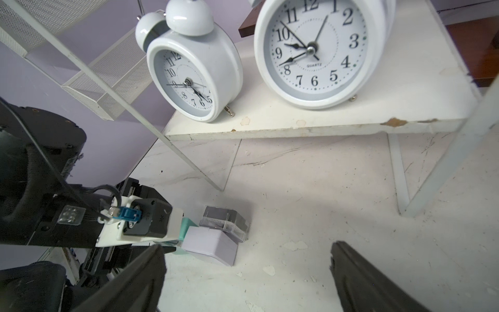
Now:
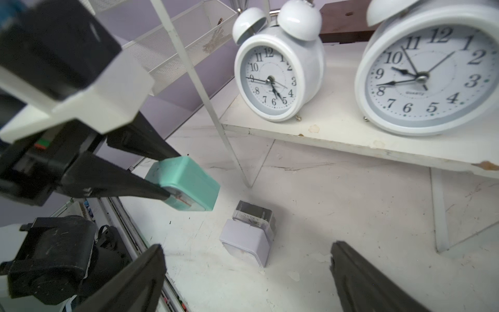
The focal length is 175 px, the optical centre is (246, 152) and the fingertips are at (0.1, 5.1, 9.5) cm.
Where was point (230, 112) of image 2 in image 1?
[174, 122]
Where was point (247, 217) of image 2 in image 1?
[214, 221]
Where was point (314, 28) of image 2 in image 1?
[203, 21]
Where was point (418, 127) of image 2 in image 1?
[327, 97]
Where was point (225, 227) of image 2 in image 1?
[187, 236]
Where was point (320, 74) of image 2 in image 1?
[234, 66]
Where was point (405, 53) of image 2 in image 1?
[287, 27]
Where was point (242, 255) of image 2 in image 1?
[212, 261]
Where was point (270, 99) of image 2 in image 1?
[198, 101]
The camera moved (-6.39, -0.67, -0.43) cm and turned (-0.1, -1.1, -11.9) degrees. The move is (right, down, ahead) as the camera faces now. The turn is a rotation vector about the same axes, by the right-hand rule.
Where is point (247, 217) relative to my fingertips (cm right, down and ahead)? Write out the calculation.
Same point in image 1: (214, 221)
Lens distortion: small
Without the rotation = (214, 221) rotated by (0.1, 1.1, 11.9) degrees = (204, 213)
Disparity in x = 204 − 247 = -43 px
Pixels from centre = 204 − 246 = -42 px
Depth = (focal length × move right − pixels from centre × move ahead) ÷ disparity = (175 × (-6.39) − (-42) × (-0.43)) ÷ (-43) = (-1118.25 − 18.06) ÷ (-43) = -1136.31 ÷ (-43) = 26.4 cm
Right of the camera ≈ 0.1 cm
Down from the camera ≈ 9.1 cm
From the fingertips = (right, down, depth) − fingertips = (0.1, 9.1, 26.4) − (0.1, 5.1, 9.5) = (0.0, 4.0, 16.9) cm
Is that point where the fingertips would close? no
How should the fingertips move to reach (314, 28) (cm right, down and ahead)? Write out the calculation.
Same point in image 1: (203, 21)
Lens distortion: small
Without the rotation = (203, 21) rotated by (0.1, 1.1, 11.9) degrees = (234, 15)
Disparity in x = 234 − 314 = -80 px
Pixels from centre = 234 − 246 = -12 px
Depth = (focal length × move right − pixels from centre × move ahead) ÷ disparity = (175 × (-6.39) − (-12) × (-0.43)) ÷ (-80) = (-1118.25 − 5.16) ÷ (-80) = -1123.41 ÷ (-80) = 14.0 cm
Right of the camera ≈ 5.5 cm
Down from the camera ≈ -9.2 cm
From the fingertips = (right, down, depth) − fingertips = (5.5, -9.2, 14.0) − (0.1, 5.1, 9.5) = (5.4, -14.3, 4.5) cm
Is that point where the fingertips would close? no
